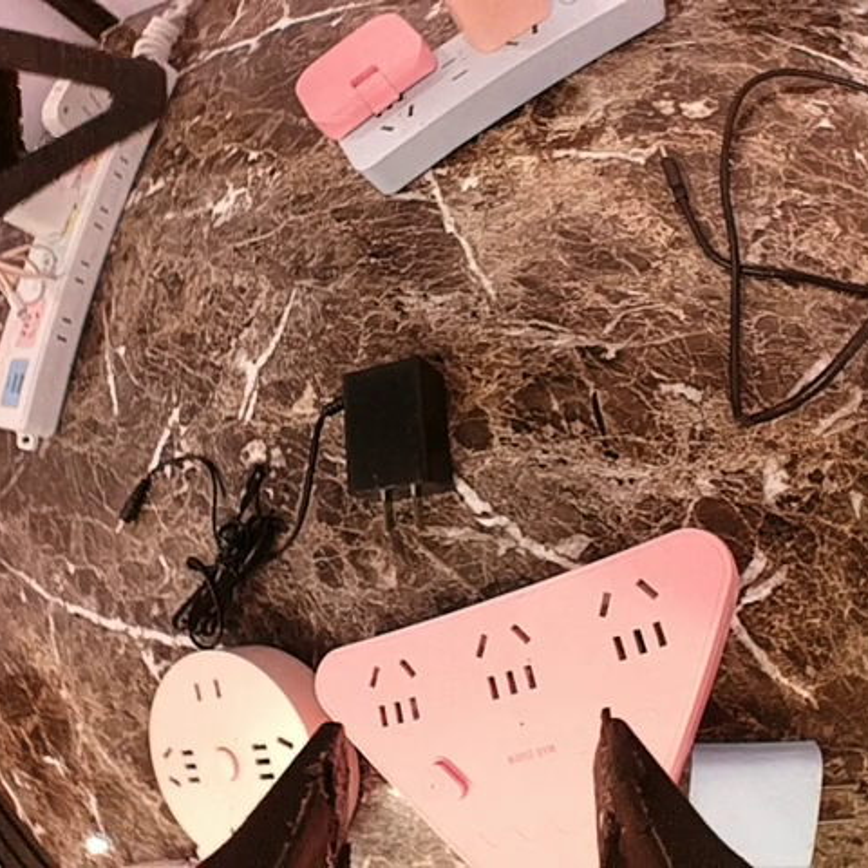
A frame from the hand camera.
State whether the pink plug @ column 384, row 58 appears to the left or right of the gripper in the photo.
Left.

Looking at this image, would you say the long white power strip @ column 476, row 89 sits more than 0.4 m from the gripper's fingertips in a direct line? (yes/no)
No.

Would a 0.1 m forward shift leave the gripper's fingertips short of the pink plug @ column 384, row 58? (yes/no)
Yes.

